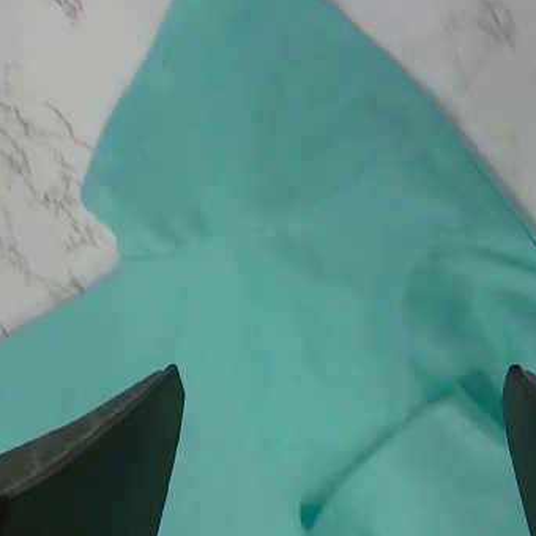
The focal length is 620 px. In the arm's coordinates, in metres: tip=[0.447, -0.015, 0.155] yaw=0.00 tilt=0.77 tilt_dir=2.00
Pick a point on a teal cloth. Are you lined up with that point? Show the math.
Teal cloth: at (342, 284)
Going straight down, the gripper lands at: (460, 294)
Gap right in the image ≈ -0.056 m
Gap up in the image ≈ 0.001 m
Image right, in the arm's axes = (cos(yaw), sin(yaw)) = (cos(0.00), sin(0.00)) = (1.000, 0.000)
Image up, in the arm's axes = (-sin(yaw), cos(yaw)) = (0.000, 1.000)
Move = gap right × image right + gap up × image up = -0.056 × (1.000, 0.000) + 0.001 × (0.000, 1.000) = (-0.056, 0.001) m
New position = tip + move = (0.447, -0.015) + (-0.056, 0.001) = (0.391, -0.014) m
Distance to move = √((-0.056)² + 0.001²) = 0.056 m
Lined up (within 0.02 m)? 0.056 ≥ 0.02, so no
